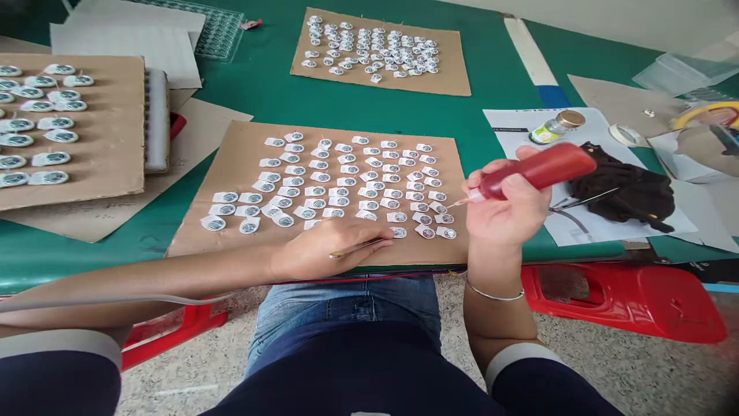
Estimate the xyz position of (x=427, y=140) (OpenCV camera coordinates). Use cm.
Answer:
(10.0, -17.0, 35.5)

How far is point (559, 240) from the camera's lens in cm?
30.6

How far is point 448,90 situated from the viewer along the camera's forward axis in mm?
426

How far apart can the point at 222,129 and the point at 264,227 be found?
0.24 m

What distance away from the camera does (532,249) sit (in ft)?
1.02

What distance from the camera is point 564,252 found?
1.031ft

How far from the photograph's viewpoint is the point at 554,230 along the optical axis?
0.32 metres

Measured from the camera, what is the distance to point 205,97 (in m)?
0.33

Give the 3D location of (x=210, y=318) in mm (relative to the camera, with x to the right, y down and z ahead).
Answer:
(-682, 612, 733)

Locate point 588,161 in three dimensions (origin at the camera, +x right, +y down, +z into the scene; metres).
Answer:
(0.153, -0.042, 0.130)

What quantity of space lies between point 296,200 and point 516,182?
26.1cm

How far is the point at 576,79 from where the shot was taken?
1.639ft

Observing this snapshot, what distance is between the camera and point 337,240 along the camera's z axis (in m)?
0.15

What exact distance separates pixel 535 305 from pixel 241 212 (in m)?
1.32

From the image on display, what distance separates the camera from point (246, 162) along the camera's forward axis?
0.28 metres

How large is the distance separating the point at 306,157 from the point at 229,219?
16.6cm

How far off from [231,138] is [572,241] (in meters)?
0.62
